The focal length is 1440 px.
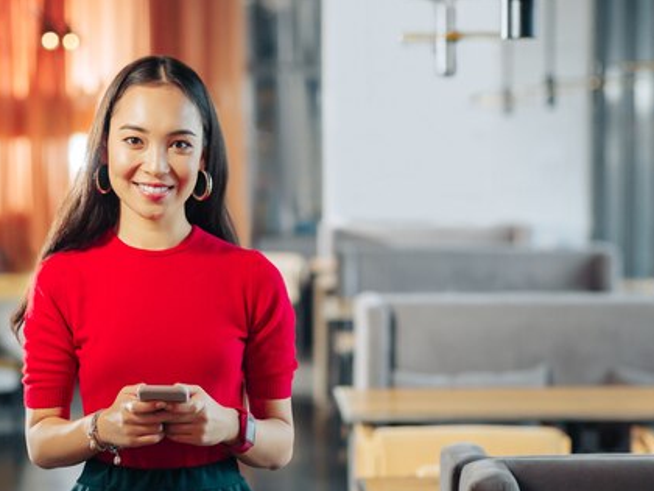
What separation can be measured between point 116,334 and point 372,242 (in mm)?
8981

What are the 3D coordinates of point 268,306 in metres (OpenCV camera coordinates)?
(-0.09, 0.10, 2.31)

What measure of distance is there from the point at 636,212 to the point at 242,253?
907cm

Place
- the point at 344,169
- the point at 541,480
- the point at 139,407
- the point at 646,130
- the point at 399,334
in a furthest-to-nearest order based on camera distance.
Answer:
the point at 344,169 > the point at 646,130 > the point at 399,334 > the point at 541,480 > the point at 139,407

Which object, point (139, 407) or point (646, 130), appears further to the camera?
point (646, 130)

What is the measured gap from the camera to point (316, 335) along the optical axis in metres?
10.3

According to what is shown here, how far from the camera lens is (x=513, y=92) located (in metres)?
11.1

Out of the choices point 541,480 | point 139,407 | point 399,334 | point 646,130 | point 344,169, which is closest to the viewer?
point 139,407

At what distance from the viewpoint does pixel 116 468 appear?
2.26m

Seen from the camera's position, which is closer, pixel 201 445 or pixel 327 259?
pixel 201 445

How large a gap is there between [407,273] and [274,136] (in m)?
4.91

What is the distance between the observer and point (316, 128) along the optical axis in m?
13.3

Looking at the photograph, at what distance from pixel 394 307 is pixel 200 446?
4.33m

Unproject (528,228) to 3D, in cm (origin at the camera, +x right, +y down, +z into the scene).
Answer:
(151, -13, 1086)

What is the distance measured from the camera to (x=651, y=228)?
10.4 meters

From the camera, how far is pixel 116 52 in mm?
13171

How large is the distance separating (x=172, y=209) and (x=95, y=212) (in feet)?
0.49

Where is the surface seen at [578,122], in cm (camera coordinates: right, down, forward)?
(212, -104, 1222)

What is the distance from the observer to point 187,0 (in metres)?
13.2

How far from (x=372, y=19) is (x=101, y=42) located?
8.15 ft

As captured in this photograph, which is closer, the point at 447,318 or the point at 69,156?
the point at 447,318

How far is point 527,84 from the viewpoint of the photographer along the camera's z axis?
40.1 ft

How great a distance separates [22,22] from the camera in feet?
42.5
